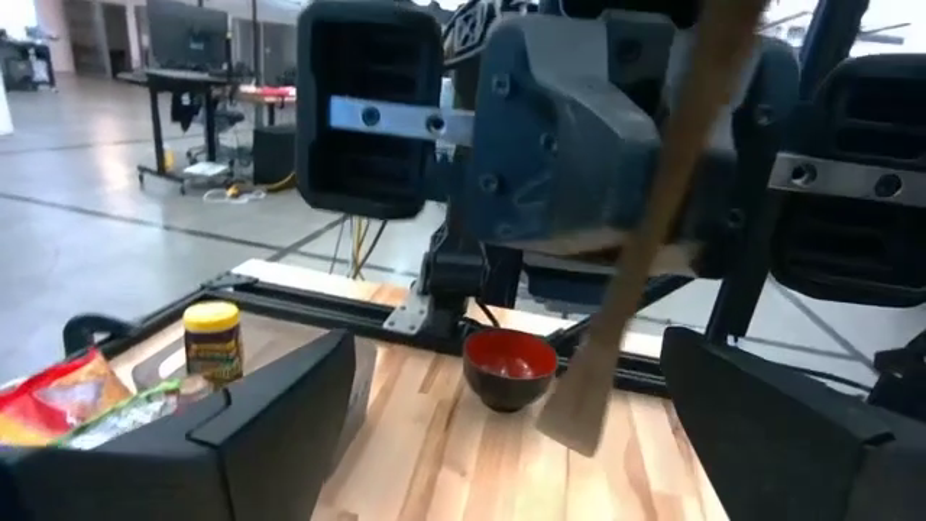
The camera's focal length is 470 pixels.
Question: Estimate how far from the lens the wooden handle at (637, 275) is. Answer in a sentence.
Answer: Relative to the camera, the wooden handle at (637, 275) sits at a depth of 0.106 meters.

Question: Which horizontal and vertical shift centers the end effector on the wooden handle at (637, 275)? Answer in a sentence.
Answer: You point straight at the wooden handle at (637, 275) after moving 0.029 meters to the right and 0.017 meters up.

